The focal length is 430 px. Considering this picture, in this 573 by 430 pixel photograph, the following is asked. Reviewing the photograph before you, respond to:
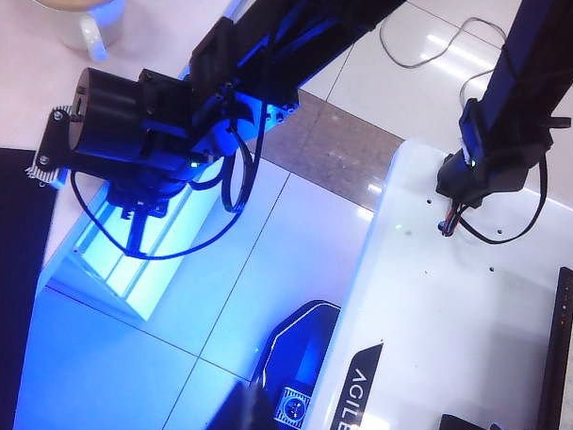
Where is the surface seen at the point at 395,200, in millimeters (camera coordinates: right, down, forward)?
(130, -17, 509)

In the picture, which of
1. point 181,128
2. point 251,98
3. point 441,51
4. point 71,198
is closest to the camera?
point 251,98

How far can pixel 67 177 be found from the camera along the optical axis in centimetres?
44.6

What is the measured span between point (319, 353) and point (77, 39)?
0.865 m

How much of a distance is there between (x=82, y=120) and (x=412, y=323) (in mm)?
366

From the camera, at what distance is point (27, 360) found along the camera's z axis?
1.024 metres

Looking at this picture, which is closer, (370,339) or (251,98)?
(251,98)

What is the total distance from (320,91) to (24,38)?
1.076m

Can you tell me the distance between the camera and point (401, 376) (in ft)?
1.420

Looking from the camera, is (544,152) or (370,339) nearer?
(544,152)

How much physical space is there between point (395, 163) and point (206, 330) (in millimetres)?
780

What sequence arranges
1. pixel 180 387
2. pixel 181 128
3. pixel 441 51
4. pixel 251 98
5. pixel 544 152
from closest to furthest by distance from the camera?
pixel 251 98 < pixel 181 128 < pixel 544 152 < pixel 180 387 < pixel 441 51

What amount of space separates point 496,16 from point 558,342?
5.707 feet

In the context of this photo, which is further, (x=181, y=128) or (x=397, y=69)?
(x=397, y=69)

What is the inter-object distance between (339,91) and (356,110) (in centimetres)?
8.9

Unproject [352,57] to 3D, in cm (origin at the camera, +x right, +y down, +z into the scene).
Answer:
(23.8, -56.3, 154.0)

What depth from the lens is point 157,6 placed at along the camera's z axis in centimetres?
54.3

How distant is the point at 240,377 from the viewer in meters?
1.104

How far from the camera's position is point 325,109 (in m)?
1.438

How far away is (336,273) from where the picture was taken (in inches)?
48.91

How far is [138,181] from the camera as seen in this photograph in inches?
15.97

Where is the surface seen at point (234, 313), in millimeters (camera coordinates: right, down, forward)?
(-141, 266, 1155)

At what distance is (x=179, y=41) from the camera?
53.1 cm
